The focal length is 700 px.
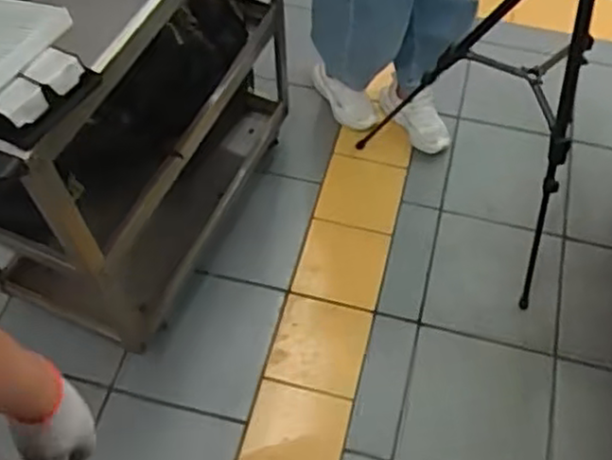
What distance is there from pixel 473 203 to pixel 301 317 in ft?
1.69

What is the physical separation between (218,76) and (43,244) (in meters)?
0.46

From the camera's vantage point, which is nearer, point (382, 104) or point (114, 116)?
point (114, 116)

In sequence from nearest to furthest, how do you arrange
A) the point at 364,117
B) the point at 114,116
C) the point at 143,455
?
1. the point at 114,116
2. the point at 143,455
3. the point at 364,117

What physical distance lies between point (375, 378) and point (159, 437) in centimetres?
47.4

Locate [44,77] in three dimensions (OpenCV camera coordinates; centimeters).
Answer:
(-34.0, -20.0, 92.0)

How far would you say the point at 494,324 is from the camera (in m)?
1.62

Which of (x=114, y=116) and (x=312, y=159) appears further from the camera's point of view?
(x=312, y=159)

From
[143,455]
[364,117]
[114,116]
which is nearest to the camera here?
[114,116]

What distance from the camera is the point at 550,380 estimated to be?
1.56 metres

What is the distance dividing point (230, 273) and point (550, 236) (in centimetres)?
77.6

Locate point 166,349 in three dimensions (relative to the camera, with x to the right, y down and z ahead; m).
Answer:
(-0.313, 0.267, 1.643)

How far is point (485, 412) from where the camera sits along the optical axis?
1.53 metres

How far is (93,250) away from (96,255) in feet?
0.04

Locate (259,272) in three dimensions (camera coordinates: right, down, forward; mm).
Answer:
(-110, 99, 1725)

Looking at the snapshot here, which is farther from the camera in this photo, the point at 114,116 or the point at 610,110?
the point at 610,110

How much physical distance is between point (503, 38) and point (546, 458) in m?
1.16

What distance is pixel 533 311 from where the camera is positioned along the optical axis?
1621 mm

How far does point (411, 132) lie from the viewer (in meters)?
1.82

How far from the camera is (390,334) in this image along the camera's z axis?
1623mm

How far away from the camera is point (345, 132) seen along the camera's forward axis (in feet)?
6.13

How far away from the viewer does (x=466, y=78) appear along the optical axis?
1790mm

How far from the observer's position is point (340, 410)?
1545 millimetres
